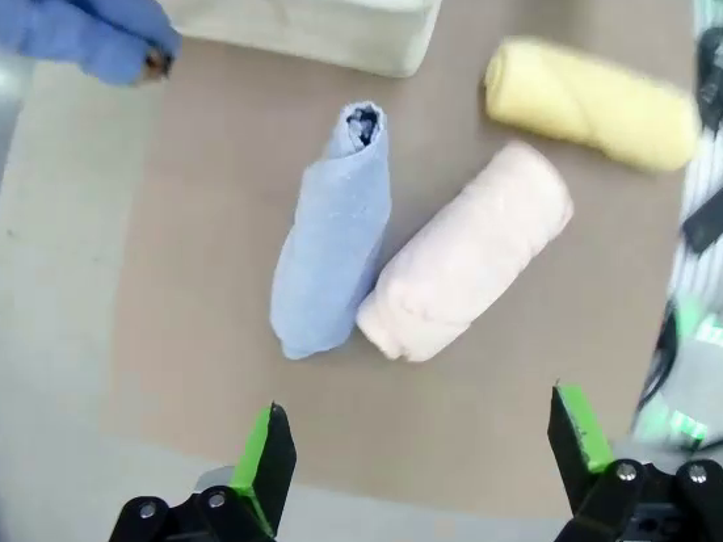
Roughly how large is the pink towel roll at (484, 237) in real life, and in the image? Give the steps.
Physical size ≈ 21.9 cm
Edges: (377, 345), (554, 168)
Apparent size = √((554 - 377)² + (345 - 168)²) = 250 px
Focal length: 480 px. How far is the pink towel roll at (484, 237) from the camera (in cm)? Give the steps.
Depth = focal length · physical size / apparent size = 480 · 21.9 / 250 = 42.0 cm
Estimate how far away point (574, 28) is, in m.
0.457
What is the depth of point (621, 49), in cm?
45.8
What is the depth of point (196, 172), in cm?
45.8
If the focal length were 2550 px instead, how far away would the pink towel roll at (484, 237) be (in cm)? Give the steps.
Depth = focal length · physical size / apparent size = 2550 · 21.9 / 250 = 223.4 cm
